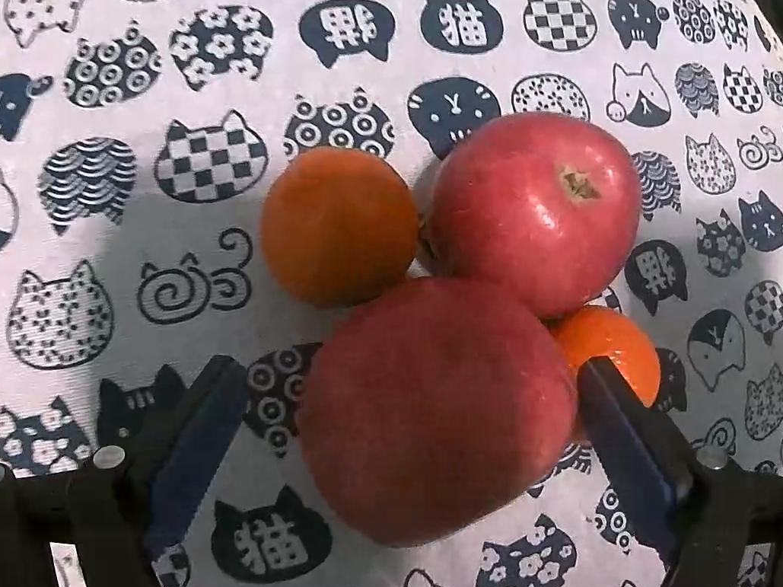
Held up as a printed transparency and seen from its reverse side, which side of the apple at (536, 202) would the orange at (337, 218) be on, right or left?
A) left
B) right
B
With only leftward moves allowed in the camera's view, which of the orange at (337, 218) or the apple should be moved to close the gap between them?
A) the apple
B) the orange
A
